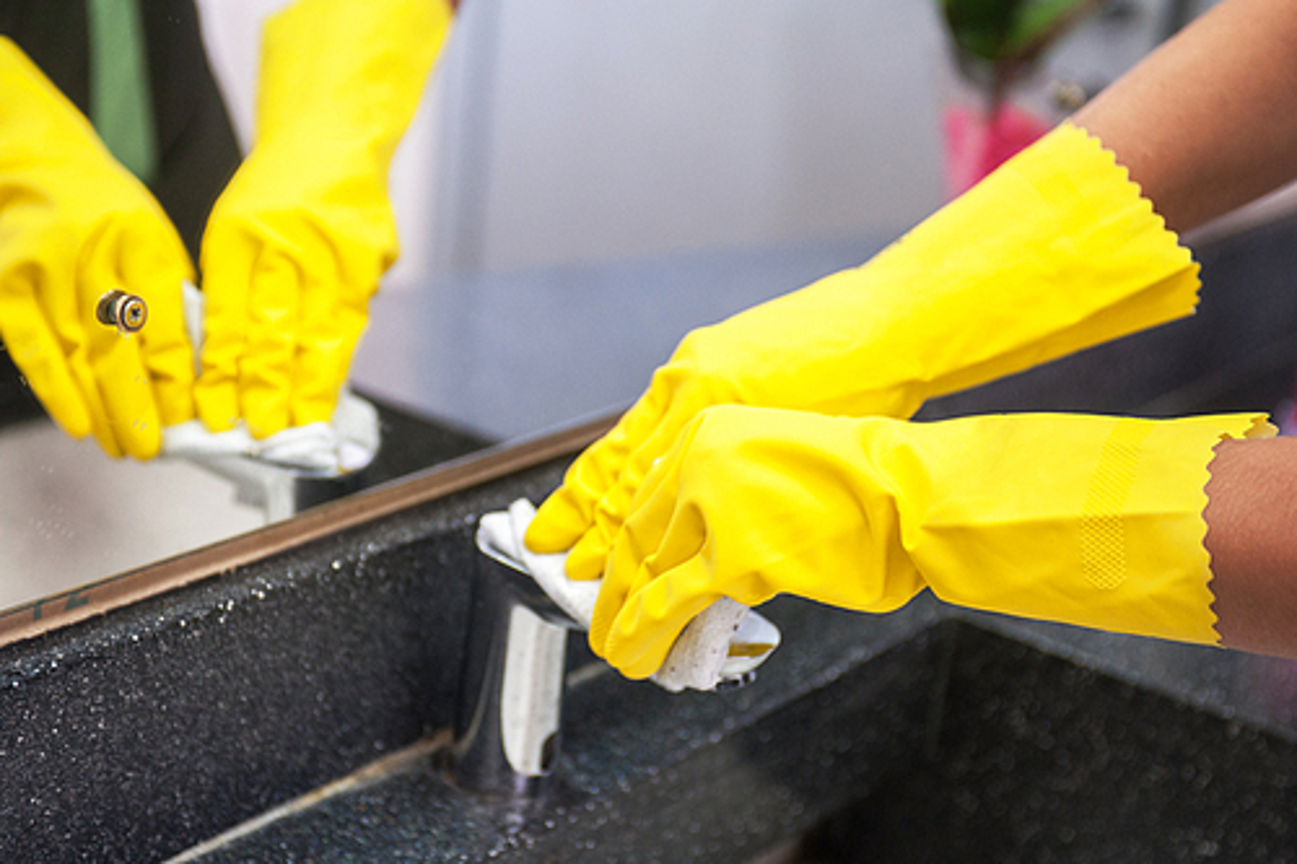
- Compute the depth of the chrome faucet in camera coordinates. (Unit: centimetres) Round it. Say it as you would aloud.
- eighty-three centimetres
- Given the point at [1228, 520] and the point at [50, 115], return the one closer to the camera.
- the point at [1228, 520]
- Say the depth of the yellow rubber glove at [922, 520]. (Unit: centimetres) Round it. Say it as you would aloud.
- sixty-five centimetres
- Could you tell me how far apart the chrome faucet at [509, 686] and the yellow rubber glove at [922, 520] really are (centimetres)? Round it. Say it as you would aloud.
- twenty-six centimetres
